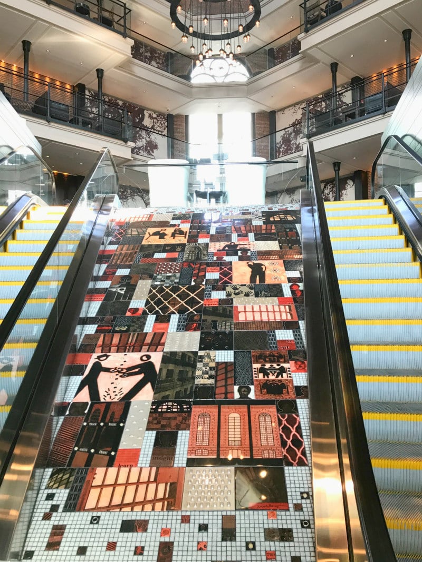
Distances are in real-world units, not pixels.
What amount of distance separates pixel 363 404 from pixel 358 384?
166 mm

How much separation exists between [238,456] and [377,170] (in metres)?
5.20

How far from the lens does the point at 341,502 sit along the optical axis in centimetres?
215

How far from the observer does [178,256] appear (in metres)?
5.12

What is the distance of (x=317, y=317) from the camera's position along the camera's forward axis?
338 centimetres

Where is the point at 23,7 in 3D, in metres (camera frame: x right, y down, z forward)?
(-4.28, -6.25, 11.27)

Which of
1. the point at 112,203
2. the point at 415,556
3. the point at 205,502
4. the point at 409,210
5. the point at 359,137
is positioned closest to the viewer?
the point at 415,556

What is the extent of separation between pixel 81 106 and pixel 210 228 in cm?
1153

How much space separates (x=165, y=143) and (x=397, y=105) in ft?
41.2

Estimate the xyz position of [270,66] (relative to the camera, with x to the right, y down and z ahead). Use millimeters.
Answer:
(1961, -7050, 16172)

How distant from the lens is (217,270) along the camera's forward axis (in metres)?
4.76

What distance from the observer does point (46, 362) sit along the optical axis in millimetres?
3102

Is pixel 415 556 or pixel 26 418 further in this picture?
pixel 26 418

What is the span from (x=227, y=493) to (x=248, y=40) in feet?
35.2

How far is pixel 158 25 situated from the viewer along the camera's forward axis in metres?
16.1

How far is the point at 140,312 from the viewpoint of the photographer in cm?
413

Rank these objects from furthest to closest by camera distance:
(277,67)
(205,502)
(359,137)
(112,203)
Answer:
(277,67), (359,137), (112,203), (205,502)

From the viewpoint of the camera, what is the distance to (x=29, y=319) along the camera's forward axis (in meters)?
2.83

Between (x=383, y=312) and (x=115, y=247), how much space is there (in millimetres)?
2899

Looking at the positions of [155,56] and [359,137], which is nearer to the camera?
[359,137]

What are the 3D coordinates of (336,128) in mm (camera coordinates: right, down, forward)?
(3194, -3883, 12531)

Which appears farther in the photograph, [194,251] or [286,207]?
[286,207]

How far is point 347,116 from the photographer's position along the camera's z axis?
51.8 feet
